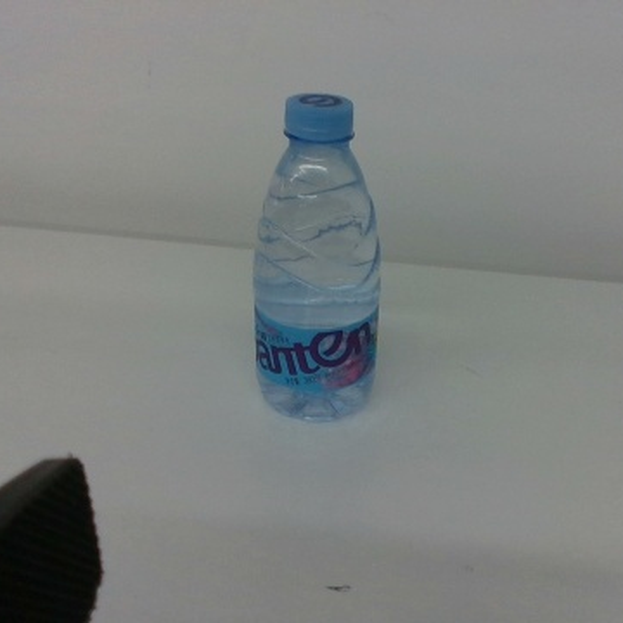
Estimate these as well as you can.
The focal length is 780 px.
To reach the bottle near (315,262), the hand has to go left.
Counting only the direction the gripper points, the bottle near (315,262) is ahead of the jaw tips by 24.4 centimeters.
